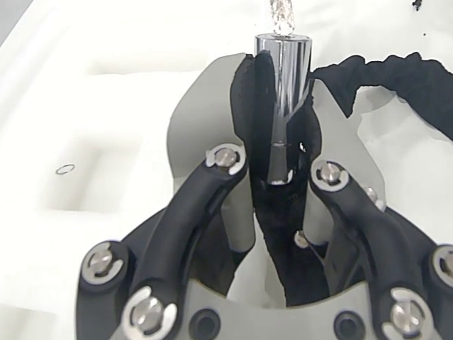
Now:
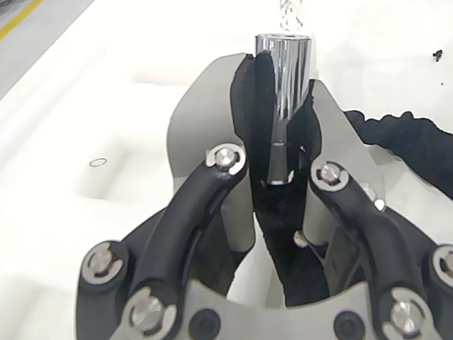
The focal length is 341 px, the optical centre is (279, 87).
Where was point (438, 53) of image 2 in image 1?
[417, 1]
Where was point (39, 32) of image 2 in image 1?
[0, 26]
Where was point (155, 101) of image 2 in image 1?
[120, 91]
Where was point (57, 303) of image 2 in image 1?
[46, 325]
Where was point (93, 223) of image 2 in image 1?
[71, 235]
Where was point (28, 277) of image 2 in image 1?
[9, 302]
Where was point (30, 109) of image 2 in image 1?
out of view
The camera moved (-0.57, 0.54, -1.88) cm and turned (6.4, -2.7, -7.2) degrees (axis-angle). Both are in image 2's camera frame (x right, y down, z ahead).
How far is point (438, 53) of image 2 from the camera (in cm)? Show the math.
Same point in image 1: (417, 1)
Lens distortion: small
With the camera's turn undone = (417, 1) rotated by (-6.4, 2.7, 7.2) degrees = (441, 58)
Parallax in y = 58 - 53 = 5 px, too small to triangulate
Depth by eye ≈ 29.7 cm
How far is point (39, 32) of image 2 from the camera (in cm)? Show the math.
Same point in image 1: (0, 26)
Lens distortion: too large to triangulate
Depth by eye ≈ 174.8 cm
